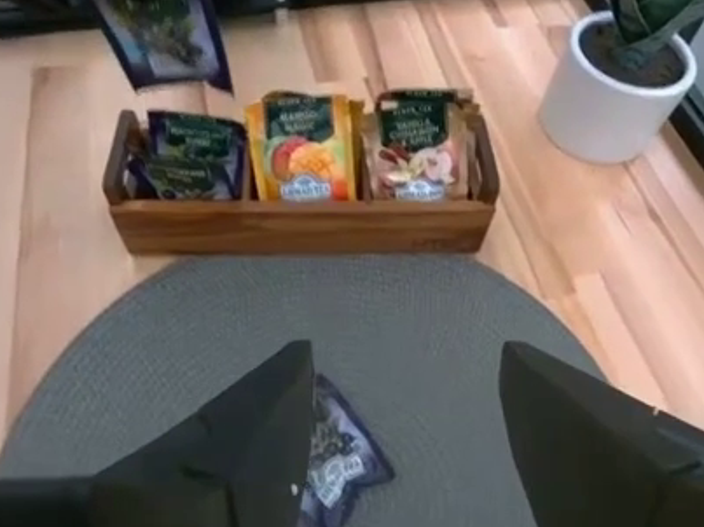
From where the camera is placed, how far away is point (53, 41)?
1.636ft

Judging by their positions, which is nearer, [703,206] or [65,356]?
[65,356]

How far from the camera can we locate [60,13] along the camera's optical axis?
0.492 m

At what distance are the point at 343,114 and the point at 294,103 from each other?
3.2 centimetres

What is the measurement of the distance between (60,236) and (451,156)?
27.3 cm

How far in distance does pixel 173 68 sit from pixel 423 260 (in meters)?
0.202

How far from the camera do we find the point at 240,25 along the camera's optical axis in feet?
1.716

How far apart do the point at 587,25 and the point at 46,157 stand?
426 millimetres

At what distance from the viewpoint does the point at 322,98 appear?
363 mm

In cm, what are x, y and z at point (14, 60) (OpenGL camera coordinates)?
(-28.7, 17.3, -48.3)

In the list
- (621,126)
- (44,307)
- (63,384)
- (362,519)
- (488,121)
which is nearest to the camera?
(362,519)

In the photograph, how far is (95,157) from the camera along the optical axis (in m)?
0.433

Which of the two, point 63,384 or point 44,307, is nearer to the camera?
point 63,384

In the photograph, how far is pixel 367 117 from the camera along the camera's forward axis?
0.368 metres

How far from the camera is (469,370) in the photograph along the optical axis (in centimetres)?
35.7

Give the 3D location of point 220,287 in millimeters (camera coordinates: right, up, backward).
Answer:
(-87, -16, -378)

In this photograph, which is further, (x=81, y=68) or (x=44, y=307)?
(x=81, y=68)

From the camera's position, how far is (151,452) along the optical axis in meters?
0.062

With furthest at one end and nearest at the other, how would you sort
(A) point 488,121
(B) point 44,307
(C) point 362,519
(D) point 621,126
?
(A) point 488,121 → (D) point 621,126 → (B) point 44,307 → (C) point 362,519

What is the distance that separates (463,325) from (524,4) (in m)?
0.373

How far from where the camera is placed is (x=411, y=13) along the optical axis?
0.548 meters

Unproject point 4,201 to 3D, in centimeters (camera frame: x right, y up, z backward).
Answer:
(-24.9, 4.5, -40.7)
